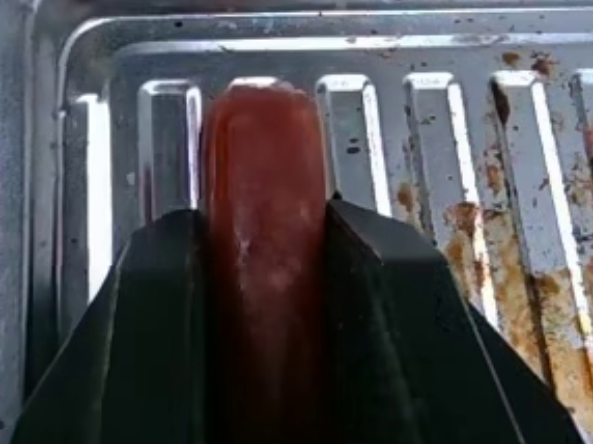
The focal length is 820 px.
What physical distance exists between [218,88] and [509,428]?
0.068 m

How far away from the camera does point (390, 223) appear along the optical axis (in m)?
0.092

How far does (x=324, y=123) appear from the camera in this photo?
0.387ft

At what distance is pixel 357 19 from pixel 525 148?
32 millimetres

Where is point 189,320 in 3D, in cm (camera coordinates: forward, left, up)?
(7.2, 1.0, -0.9)

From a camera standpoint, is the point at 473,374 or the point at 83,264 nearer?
the point at 473,374

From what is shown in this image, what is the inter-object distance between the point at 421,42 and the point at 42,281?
0.218 ft

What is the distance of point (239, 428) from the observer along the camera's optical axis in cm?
8.4

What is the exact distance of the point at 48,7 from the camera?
108 millimetres

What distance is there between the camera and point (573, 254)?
12.1cm

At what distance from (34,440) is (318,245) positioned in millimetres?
40

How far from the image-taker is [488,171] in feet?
0.401

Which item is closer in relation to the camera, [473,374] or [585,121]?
[473,374]

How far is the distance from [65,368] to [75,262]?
37 mm

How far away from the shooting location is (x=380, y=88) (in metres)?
0.122

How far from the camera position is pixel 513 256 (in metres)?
0.119

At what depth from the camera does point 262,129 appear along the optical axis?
99 mm

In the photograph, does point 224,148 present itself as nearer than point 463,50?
Yes

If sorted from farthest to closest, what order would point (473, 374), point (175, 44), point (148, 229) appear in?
point (175, 44) > point (148, 229) > point (473, 374)

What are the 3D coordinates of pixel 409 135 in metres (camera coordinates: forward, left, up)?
(0.121, -0.016, 0.013)

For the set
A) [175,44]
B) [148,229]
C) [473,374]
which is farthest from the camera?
[175,44]

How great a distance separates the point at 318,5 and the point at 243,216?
0.147ft

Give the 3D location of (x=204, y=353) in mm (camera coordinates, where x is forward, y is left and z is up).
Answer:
(74, 8, -12)
